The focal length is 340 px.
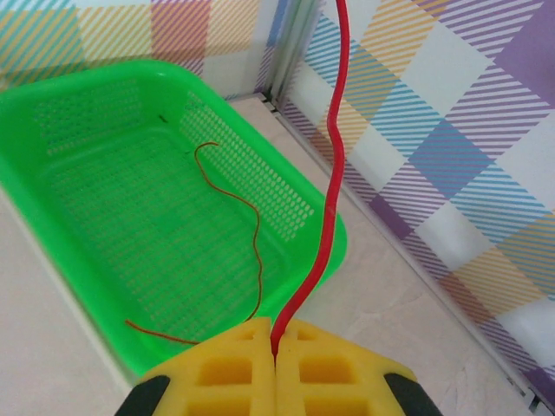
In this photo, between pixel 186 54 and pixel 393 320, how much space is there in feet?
1.581

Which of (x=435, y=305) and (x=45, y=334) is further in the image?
(x=435, y=305)

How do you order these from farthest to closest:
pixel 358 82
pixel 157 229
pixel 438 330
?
pixel 358 82 > pixel 438 330 > pixel 157 229

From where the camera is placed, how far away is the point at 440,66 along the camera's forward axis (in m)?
0.449

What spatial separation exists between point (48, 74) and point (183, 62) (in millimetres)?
184

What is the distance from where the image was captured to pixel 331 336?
3.12 inches

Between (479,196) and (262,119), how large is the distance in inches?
14.46

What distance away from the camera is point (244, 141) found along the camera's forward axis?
1.416 feet

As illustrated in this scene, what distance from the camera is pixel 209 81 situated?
1.894 feet

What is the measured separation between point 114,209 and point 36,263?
0.102m

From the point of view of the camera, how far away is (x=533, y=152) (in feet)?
1.327

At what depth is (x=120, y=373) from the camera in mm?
262

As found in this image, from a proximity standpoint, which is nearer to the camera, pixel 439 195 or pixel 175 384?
pixel 175 384

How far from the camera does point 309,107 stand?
656 millimetres

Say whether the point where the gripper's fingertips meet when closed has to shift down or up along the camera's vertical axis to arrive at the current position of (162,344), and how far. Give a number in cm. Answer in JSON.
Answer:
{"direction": "down", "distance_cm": 10.5}

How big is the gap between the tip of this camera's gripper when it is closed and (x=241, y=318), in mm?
314

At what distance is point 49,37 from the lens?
378mm

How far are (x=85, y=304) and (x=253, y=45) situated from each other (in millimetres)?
487

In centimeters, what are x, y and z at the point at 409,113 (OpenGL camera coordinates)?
(20.5, 14.2, -50.7)

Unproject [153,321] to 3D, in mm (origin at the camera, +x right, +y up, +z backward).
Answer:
(-127, -120, -364)

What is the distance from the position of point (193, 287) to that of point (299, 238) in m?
0.140

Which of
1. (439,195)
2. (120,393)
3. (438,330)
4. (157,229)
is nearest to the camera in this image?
(120,393)

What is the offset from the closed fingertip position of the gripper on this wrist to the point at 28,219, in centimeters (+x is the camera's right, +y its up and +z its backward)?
(-21.4, 2.6, -20.2)

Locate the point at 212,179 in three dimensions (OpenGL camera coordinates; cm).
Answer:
(-8.5, 4.2, -48.6)

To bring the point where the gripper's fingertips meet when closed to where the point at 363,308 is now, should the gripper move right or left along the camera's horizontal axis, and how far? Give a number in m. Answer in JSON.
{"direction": "right", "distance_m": 0.120}

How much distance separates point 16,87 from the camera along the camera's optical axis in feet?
1.297

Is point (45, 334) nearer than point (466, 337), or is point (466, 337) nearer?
point (45, 334)
